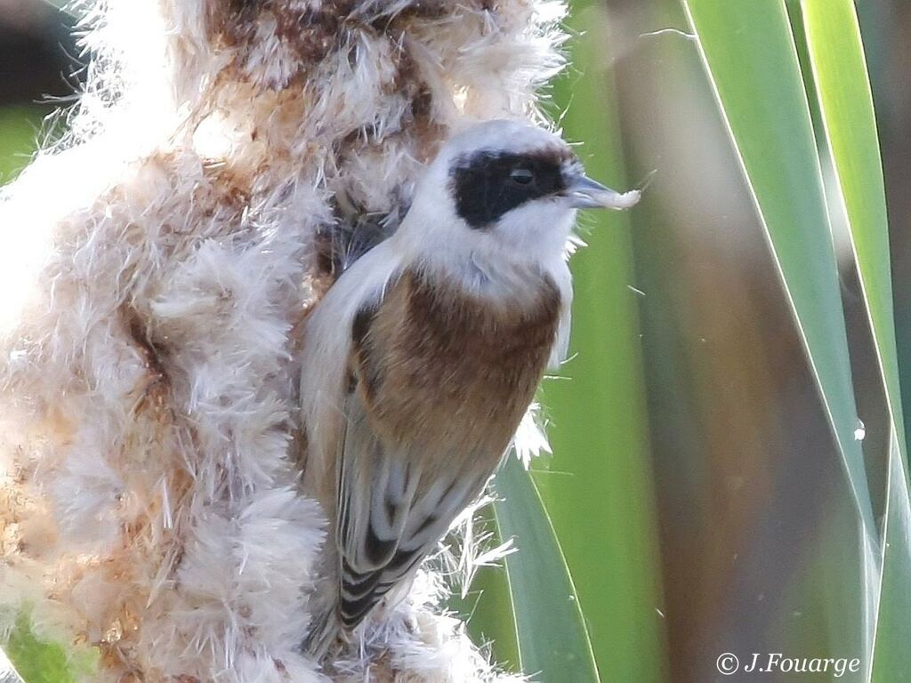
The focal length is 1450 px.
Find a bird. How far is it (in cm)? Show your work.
Pixel: (435, 353)
Edges: (308, 648), (537, 127)
Apparent span = sqrt((537 - 308)**2 + (648 - 127)**2) = 569 px
Real span ~ 10.0 cm
Distance = focal length * real span / apparent span = 1450 * 10.0 / 569 = 25.5 cm
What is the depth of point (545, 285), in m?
0.265
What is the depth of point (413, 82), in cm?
25.5
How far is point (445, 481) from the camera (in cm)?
25.9
